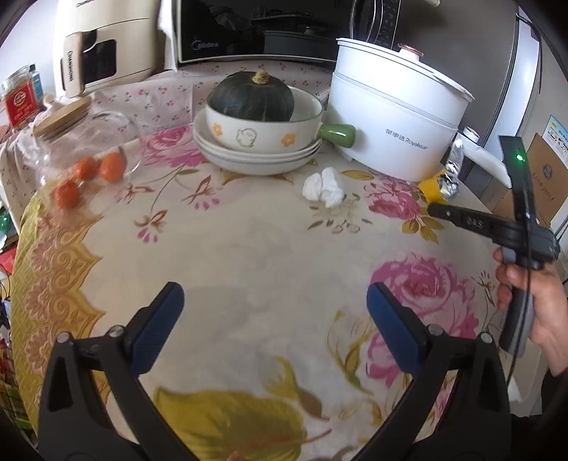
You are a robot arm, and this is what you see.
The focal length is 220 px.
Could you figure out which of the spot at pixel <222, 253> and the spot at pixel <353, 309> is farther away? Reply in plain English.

Between the spot at pixel <222, 253> and the spot at pixel <353, 309>, the one lying at greater depth is the spot at pixel <222, 253>.

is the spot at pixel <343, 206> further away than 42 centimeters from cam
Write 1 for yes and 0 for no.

0

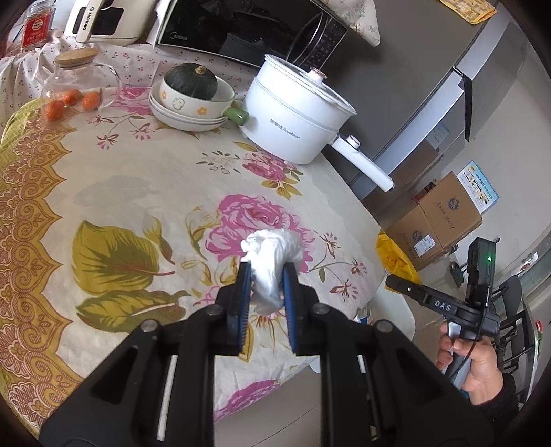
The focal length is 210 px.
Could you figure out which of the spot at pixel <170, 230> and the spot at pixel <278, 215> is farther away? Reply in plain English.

Between the spot at pixel <170, 230> and the spot at pixel <278, 215>, the one lying at greater depth is the spot at pixel <278, 215>.

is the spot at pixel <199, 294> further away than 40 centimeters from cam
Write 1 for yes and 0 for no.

0

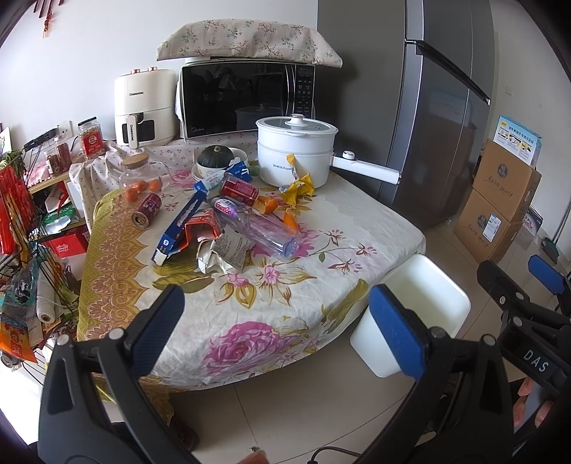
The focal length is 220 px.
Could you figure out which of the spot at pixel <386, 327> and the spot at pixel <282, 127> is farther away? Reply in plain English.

Between the spot at pixel <386, 327> and the spot at pixel <282, 127>, the one lying at greater depth is the spot at pixel <282, 127>.

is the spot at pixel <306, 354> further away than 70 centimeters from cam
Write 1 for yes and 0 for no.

0

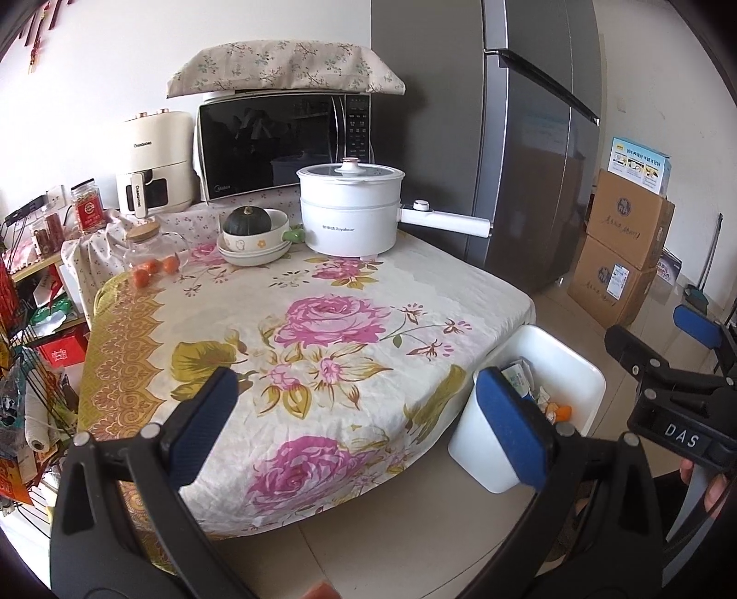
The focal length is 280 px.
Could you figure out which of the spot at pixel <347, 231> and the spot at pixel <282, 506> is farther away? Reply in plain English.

Between the spot at pixel <347, 231> and the spot at pixel <282, 506>, the one lying at greater depth is the spot at pixel <347, 231>.

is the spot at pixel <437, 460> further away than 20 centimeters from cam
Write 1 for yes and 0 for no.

1

